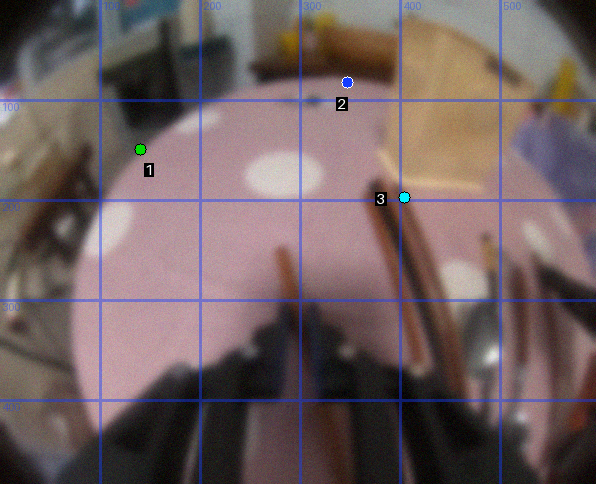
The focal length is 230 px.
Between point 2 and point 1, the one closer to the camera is point 2.
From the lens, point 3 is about 17.9 centimetres away.
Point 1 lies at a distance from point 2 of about 83.6 centimetres.
